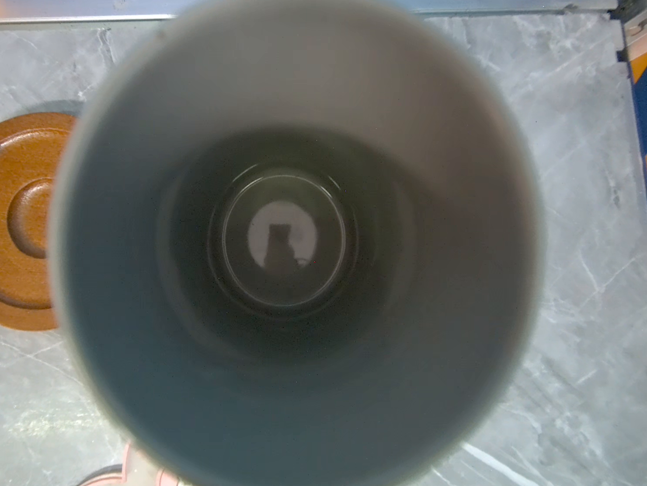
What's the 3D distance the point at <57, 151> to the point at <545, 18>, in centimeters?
Somewhere around 30.5 centimeters.
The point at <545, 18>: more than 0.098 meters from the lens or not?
Yes.
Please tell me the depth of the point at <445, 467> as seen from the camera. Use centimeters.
18.0 centimeters from the camera.
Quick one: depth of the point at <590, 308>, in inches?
7.9 inches.
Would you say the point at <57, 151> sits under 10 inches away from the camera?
Yes.
